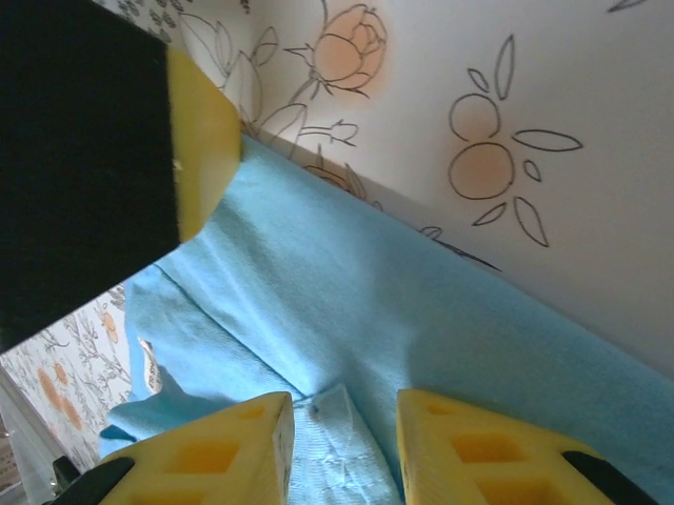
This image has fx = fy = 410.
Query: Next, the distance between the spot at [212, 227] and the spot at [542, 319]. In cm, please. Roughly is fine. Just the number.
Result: 9
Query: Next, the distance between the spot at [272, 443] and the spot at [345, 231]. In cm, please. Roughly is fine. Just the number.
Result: 5
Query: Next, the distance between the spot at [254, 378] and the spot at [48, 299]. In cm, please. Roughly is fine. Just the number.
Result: 7
